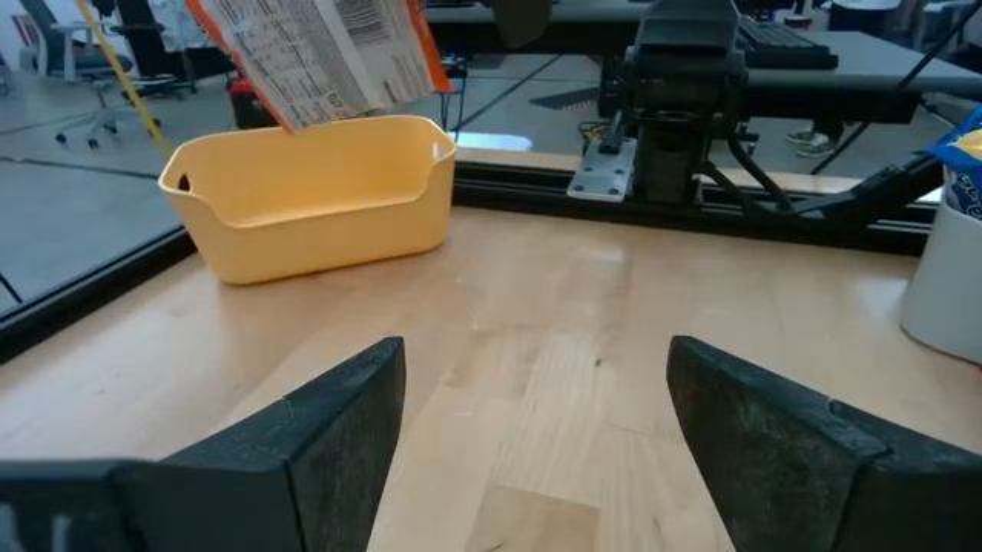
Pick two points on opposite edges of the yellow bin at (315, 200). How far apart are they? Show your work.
Actual size ≈ 18.1 cm
Edge pixels: (180, 214), (451, 184)
Apparent size = √((451 - 180)² + (214 - 184)²) = 273 px
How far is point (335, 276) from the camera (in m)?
0.367
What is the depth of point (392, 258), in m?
0.389
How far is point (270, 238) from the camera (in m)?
0.335
